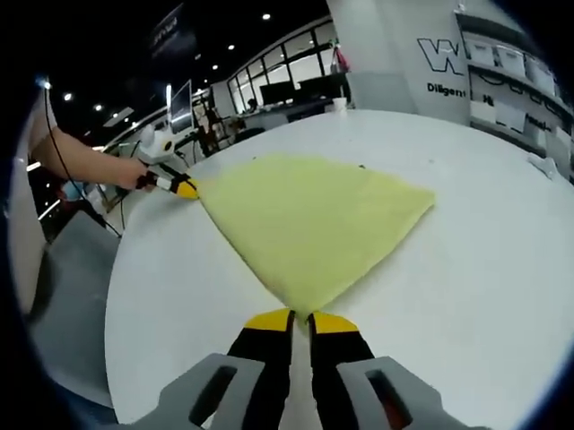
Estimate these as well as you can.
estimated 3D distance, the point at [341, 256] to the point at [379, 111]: 93.5 cm
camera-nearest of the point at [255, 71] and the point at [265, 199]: the point at [265, 199]
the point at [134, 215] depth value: 44.2 cm
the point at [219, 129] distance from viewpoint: 403.3 cm
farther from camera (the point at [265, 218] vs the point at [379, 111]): the point at [379, 111]
